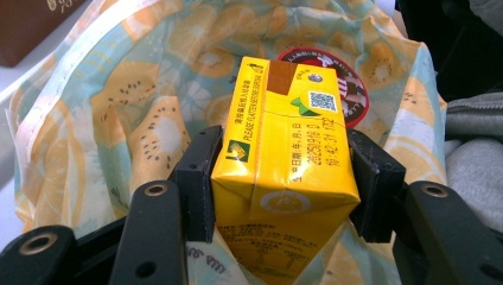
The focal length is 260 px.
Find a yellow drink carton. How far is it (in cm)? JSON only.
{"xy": [285, 192], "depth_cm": 7.7}
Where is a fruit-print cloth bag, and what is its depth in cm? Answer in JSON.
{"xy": [93, 126], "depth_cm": 9.2}
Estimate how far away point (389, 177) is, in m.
0.073
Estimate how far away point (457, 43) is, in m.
0.381
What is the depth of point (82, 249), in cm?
6.1
